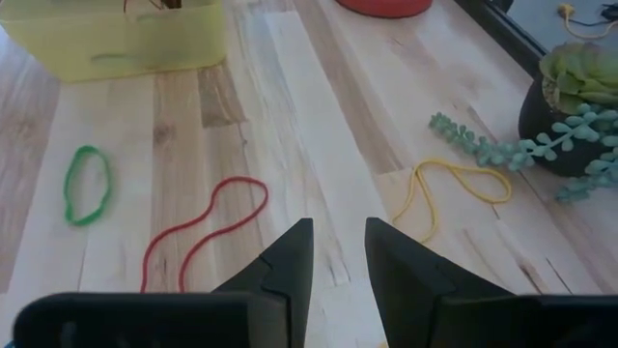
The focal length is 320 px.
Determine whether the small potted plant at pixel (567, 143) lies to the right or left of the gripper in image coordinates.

right

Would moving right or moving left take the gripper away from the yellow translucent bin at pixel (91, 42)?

right

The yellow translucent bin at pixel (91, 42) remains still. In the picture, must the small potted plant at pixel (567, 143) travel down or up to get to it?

up

